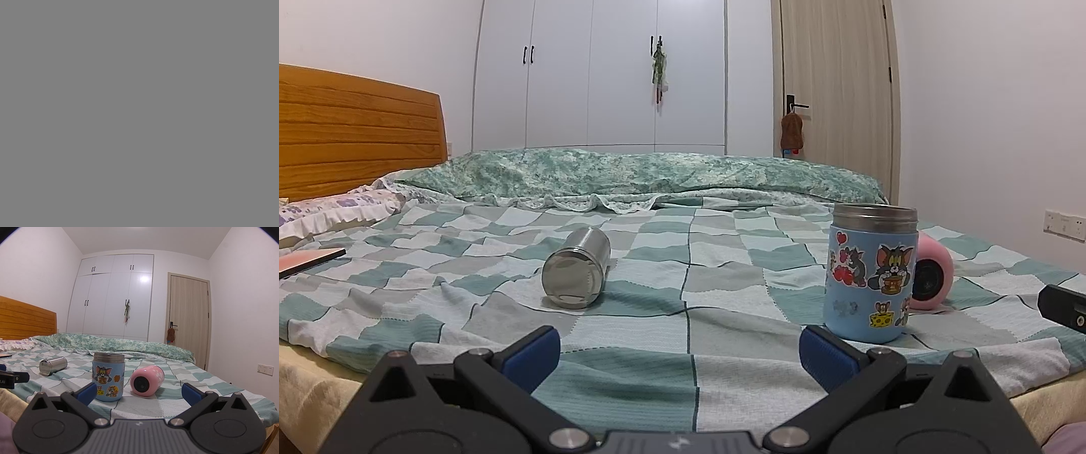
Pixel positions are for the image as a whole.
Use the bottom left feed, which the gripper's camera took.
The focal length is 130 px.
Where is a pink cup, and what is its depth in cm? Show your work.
Location: (147, 381)
Edge pixels: (143, 367), (152, 394)
Apparent size = sqrt((152 - 143)**2 + (394 - 367)**2) = 28 px
True size ~ 7.7 cm
Distance = focal length * true size / apparent size = 130 * 7.7 / 28 = 35.8 cm
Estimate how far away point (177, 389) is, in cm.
41.1
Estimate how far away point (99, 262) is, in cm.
229.0
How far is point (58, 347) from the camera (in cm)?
105.7
